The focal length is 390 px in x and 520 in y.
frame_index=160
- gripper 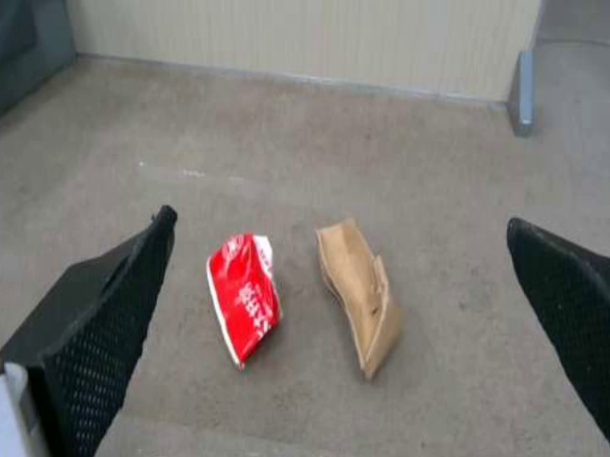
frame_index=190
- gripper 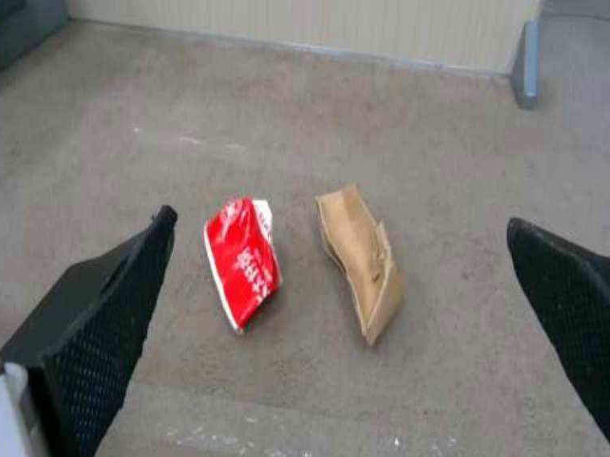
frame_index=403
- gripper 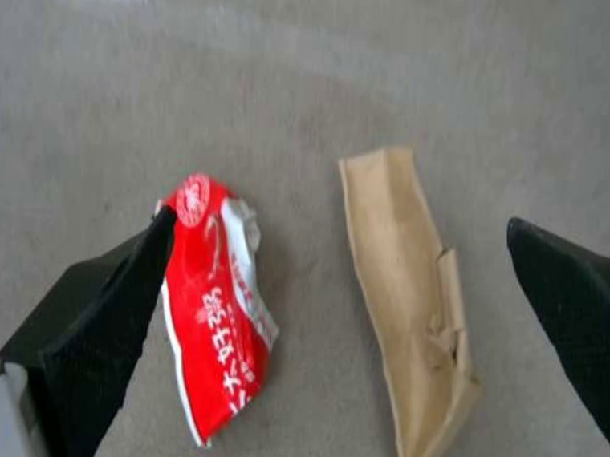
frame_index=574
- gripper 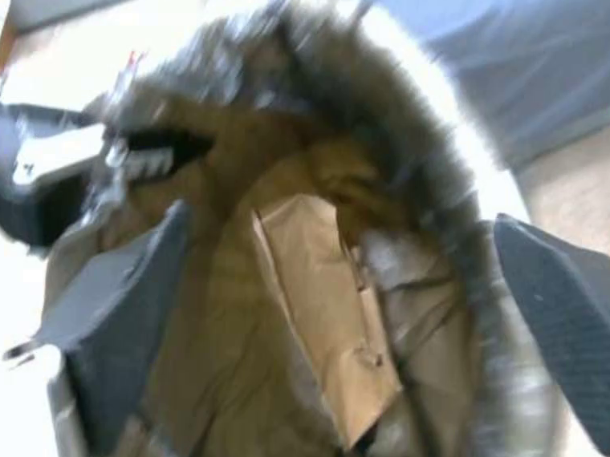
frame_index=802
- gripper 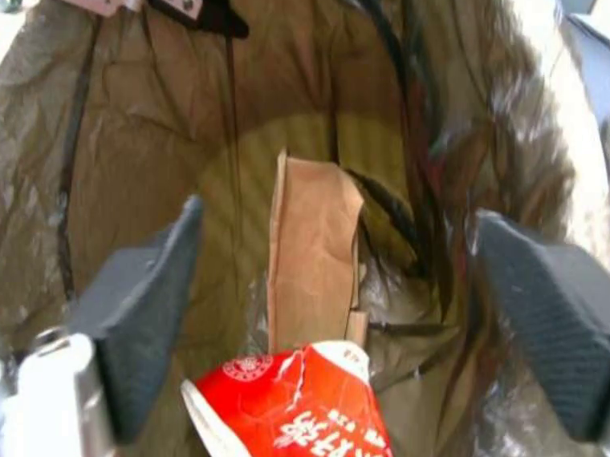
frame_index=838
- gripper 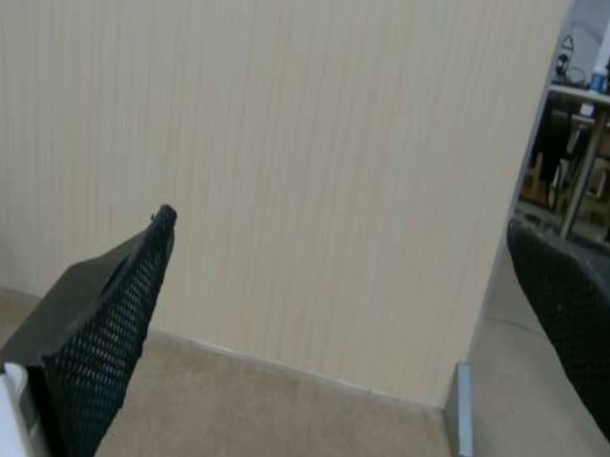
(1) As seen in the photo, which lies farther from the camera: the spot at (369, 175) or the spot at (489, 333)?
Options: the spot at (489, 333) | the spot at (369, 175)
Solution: the spot at (489, 333)
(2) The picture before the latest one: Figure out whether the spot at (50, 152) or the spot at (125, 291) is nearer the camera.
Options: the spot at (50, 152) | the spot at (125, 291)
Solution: the spot at (125, 291)
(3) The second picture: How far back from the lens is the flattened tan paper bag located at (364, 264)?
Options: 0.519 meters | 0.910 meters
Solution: 0.519 meters
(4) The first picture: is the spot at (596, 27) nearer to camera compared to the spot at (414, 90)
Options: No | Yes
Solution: No
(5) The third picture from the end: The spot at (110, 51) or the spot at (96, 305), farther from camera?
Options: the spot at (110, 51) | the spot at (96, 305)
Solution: the spot at (110, 51)
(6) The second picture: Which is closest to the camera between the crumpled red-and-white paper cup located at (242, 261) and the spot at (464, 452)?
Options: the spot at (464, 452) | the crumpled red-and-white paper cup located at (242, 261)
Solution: the spot at (464, 452)
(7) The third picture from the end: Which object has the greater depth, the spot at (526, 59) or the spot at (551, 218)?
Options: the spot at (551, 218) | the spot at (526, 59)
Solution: the spot at (551, 218)
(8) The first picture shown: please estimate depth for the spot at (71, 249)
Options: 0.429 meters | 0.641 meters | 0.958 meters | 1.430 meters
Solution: 0.641 meters
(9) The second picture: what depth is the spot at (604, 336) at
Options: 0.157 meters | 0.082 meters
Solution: 0.082 meters
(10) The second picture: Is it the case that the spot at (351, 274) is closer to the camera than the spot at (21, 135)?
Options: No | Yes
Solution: Yes
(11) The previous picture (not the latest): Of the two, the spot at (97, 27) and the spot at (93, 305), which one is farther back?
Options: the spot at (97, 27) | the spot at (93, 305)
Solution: the spot at (97, 27)
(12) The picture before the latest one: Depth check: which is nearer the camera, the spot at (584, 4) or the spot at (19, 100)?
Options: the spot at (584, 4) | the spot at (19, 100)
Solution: the spot at (19, 100)
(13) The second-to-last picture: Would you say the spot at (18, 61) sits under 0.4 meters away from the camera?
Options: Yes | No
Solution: Yes
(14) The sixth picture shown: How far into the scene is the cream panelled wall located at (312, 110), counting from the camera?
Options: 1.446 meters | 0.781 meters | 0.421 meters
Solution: 0.781 meters
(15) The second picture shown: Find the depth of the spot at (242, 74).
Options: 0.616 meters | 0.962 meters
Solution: 0.962 meters
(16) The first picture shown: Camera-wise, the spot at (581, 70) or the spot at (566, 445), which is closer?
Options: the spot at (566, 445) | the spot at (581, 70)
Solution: the spot at (566, 445)
